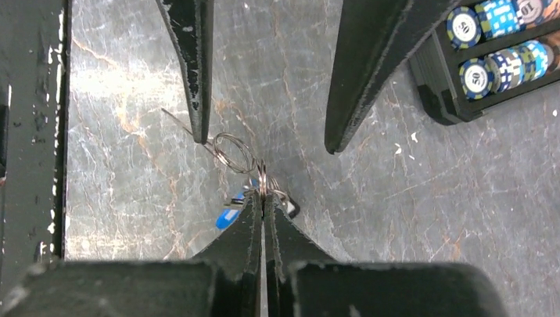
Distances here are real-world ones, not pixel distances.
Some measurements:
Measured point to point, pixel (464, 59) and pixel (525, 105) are 150 millimetres apart.
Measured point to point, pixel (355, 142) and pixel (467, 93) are 117 millimetres apart.
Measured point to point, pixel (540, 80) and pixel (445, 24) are 125 millimetres apart.
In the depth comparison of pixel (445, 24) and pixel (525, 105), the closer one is pixel (445, 24).
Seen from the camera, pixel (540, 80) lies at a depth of 358 millimetres.
